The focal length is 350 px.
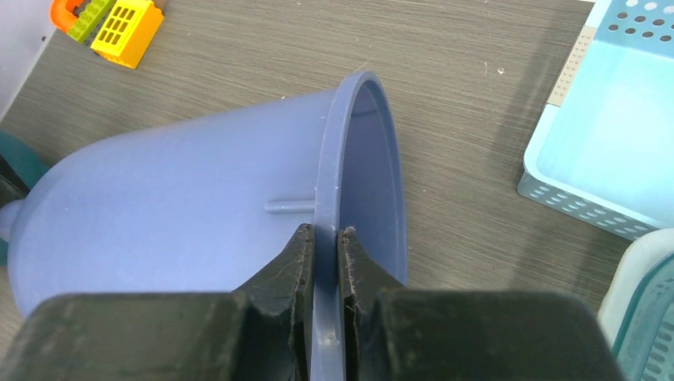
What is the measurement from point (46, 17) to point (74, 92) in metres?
0.228

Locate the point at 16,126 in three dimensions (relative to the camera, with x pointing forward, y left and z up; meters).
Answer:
(0.553, 0.520, 0.103)

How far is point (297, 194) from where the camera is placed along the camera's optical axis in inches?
6.09

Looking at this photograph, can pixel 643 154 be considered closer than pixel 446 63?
Yes

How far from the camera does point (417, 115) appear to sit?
0.400 meters

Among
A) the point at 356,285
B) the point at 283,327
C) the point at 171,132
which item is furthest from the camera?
the point at 171,132

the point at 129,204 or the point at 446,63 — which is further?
the point at 446,63

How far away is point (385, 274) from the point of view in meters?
0.091

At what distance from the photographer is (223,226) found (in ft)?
0.538

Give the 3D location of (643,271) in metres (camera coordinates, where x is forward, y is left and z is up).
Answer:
(0.215, -0.192, -0.051)

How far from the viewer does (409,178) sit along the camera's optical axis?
383 millimetres

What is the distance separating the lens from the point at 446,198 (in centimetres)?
36.8

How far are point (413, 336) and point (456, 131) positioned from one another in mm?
380

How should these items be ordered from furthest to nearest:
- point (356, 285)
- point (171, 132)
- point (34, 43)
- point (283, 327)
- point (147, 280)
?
1. point (34, 43)
2. point (171, 132)
3. point (147, 280)
4. point (356, 285)
5. point (283, 327)

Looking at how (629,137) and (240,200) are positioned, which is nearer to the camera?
(240,200)

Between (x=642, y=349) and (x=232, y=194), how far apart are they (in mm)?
251

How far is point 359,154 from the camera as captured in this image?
268mm

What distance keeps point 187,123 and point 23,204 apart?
0.463 ft

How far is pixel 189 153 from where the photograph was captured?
0.628 feet

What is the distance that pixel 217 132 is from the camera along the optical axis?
195mm

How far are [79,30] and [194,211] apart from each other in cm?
56.8

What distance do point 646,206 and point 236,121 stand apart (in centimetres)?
37.2

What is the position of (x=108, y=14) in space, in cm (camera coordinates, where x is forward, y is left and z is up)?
(55.5, 37.0, 28.5)
